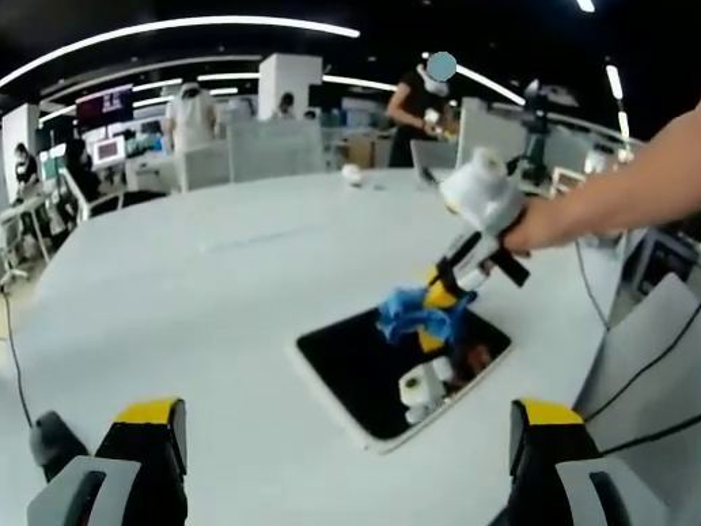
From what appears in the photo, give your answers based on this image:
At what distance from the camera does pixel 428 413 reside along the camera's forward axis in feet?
0.760

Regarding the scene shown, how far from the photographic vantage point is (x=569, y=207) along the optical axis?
9.31 inches

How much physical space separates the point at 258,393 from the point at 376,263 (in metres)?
0.314

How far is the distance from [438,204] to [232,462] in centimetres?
87.9

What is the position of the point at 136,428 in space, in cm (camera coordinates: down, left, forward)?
(5.6, 7.4, 6.7)

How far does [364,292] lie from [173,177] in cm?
256.0

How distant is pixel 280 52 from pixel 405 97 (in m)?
4.449

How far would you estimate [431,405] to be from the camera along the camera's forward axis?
0.239 meters

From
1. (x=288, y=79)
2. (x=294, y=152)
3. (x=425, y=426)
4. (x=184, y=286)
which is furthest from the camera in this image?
(x=288, y=79)

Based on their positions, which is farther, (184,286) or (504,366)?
(184,286)

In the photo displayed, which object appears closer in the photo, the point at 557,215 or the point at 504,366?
the point at 557,215

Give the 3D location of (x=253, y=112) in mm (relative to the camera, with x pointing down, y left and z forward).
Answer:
(-3194, 2003, 5245)

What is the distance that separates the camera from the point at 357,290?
16.52 inches

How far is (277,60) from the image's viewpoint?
4.558 m

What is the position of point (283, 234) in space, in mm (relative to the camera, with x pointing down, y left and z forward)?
(-61, 141, 598)

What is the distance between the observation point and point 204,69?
4.324m

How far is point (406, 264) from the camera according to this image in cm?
50.4

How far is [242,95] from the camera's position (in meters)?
5.001

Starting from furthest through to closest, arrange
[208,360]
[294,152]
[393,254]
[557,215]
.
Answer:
[294,152] → [393,254] → [208,360] → [557,215]

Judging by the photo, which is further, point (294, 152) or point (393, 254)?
point (294, 152)

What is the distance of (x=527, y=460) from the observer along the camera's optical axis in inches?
2.37

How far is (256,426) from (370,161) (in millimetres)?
4443

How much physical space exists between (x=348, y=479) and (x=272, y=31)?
5550 mm
